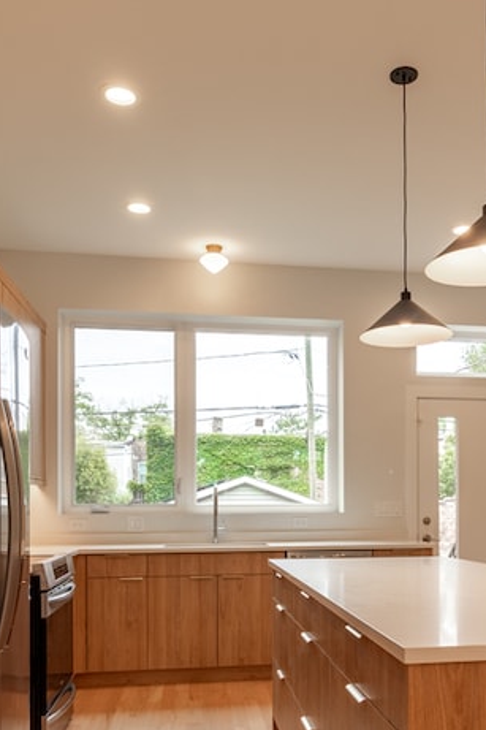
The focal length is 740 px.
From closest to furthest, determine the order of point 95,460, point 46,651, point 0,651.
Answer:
point 0,651, point 46,651, point 95,460

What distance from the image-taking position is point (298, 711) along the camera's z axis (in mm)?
2652

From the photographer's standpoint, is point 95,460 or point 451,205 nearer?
point 451,205

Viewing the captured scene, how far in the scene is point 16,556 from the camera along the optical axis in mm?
2167

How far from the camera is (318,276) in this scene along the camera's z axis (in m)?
5.70

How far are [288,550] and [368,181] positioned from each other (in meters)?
2.31

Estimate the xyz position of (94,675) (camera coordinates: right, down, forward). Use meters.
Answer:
(-0.95, 1.98, 4.58)

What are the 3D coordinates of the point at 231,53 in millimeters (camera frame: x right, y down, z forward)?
(-26, -1199, 3158)

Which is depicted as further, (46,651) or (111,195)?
(111,195)

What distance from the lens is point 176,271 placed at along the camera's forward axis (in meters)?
5.63

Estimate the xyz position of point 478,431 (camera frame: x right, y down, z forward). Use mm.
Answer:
(1826, 519, 5550)

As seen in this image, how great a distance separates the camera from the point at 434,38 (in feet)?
9.75

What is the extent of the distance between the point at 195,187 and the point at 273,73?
3.93 feet

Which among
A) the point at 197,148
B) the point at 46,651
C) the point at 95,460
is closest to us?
the point at 46,651

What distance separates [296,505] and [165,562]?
1.27 meters

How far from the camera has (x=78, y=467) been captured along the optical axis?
17.9 feet

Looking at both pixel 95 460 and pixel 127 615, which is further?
pixel 95 460

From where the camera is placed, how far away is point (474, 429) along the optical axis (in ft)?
18.2

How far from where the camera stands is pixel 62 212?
483 cm

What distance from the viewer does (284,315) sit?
562 cm

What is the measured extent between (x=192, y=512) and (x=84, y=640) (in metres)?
1.27

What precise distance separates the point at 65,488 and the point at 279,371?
180cm

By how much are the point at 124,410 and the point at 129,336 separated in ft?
1.82
